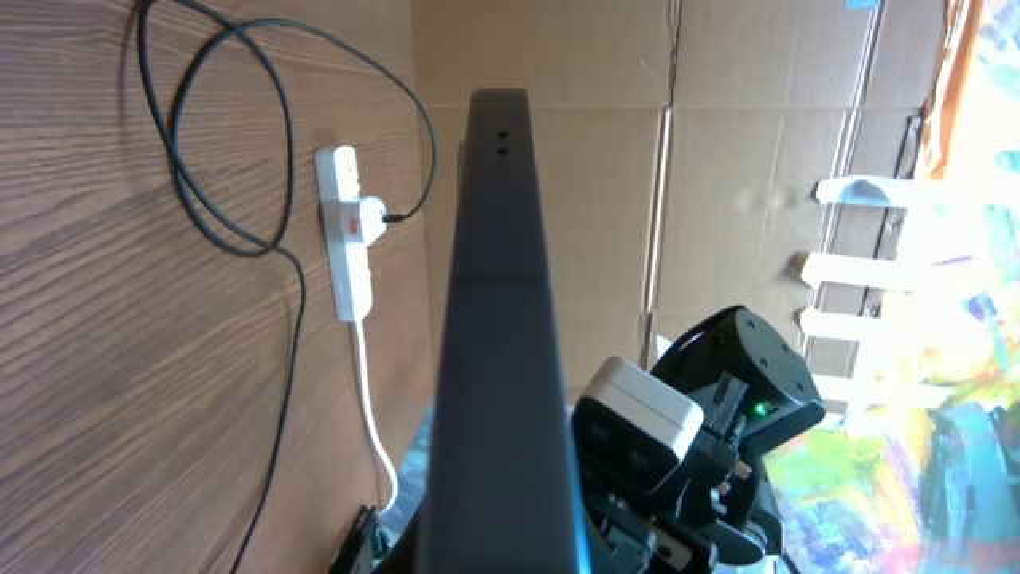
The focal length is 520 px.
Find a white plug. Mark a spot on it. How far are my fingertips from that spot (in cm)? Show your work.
Where the fingertips would meet: at (506, 471), depth ~ 9.5 cm
White plug: at (353, 212), depth ~ 56.9 cm
Forward = object depth - fingertip depth = 56.9 - 9.5 = 47.4 cm
Right of the fingertips ~ -17.3 cm
Down from the fingertips ~ -11.6 cm
Total distance = sqrt(forward**2 + right**2 + down**2) = sqrt(47.4**2 + (-17.3)**2 + (-11.6)**2) = 51.8 cm
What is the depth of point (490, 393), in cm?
7.8
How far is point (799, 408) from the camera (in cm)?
25.9
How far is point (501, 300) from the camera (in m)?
0.091
